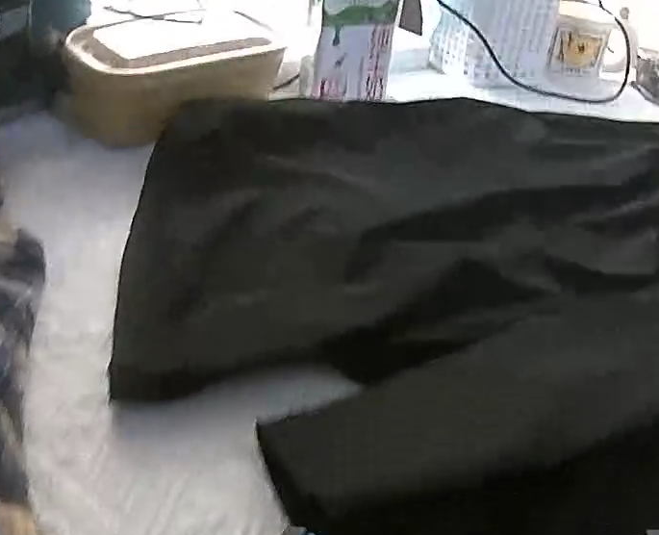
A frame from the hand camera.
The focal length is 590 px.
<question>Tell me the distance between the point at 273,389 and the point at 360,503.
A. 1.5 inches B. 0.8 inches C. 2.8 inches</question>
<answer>C</answer>
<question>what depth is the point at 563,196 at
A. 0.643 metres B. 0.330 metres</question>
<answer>B</answer>
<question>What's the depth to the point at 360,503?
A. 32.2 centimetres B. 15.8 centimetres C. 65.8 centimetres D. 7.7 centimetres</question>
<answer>B</answer>
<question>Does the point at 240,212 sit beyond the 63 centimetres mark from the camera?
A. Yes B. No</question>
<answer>B</answer>
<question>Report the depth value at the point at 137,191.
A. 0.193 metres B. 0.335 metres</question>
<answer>B</answer>
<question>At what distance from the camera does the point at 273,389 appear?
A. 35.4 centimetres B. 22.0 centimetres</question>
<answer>B</answer>
